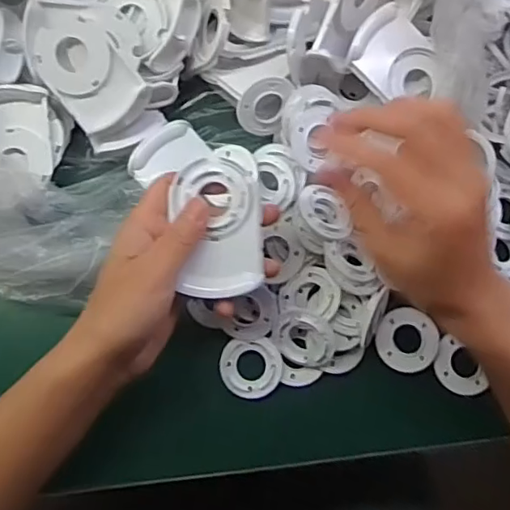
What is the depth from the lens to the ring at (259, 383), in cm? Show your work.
Opposite edges: (218, 368), (282, 368)
Real size across the view ≈ 4.5 cm
Size in pixels = 282 − 218 = 64 px
Focal length ≈ 540 px
Depth = focal length × real size ÷ size in pixels = 540 × 4.5 ÷ 64 = 38.0 cm
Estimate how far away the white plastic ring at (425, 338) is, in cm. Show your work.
Opposite edges: (407, 307), (407, 373)
Real size across the view ≈ 4.7 cm
Size in pixels = 373 − 307 = 66 px
Depth = focal length × real size ÷ size in pixels = 540 × 4.7 ÷ 66 = 38.5 cm
